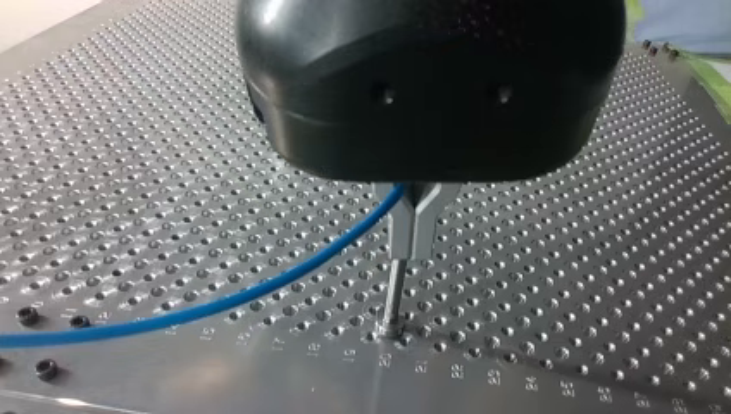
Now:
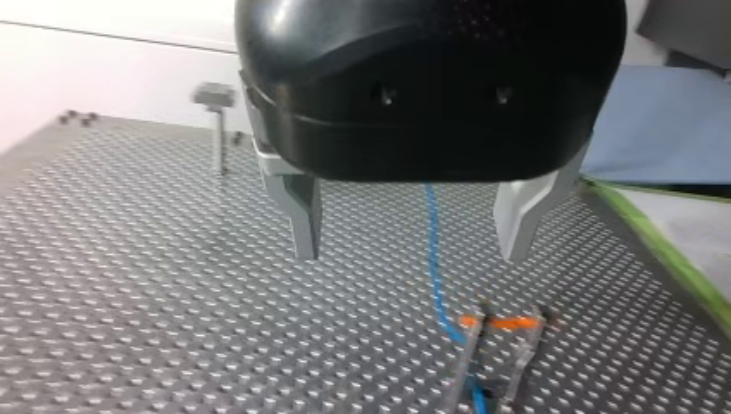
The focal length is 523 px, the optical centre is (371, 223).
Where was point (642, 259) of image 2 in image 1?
[709, 123]
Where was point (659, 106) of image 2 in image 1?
out of view
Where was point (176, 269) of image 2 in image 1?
[215, 104]
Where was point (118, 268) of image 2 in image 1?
[165, 99]
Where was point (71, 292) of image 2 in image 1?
[122, 114]
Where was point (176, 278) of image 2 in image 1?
[214, 110]
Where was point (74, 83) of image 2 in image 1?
out of view
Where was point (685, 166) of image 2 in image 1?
out of view
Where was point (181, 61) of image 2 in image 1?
out of view
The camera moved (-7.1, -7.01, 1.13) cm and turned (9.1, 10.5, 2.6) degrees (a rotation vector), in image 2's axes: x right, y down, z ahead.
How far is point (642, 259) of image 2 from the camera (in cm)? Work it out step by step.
Same point in image 1: (709, 123)
Lens distortion: small
Corrected for the turn = (709, 123) rotated by (-9.1, -10.5, -2.6) degrees = (579, 201)
Parallax in x = 579 - 642 = -63 px
Pixels from centre = 579 - 371 = 208 px
Depth = (focal length × move right - pixels from centre × move ahead) / parallax = (523 × (-7.1) - 208 × 1.13) / (-63) = (-3713.3 - 235.04) / (-63) = -3948.34 / (-63) = 62.7 cm
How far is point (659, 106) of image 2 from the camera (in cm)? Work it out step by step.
Same point in image 1: out of view, so can't triangulate
Estimated depth ≈ 104.9 cm
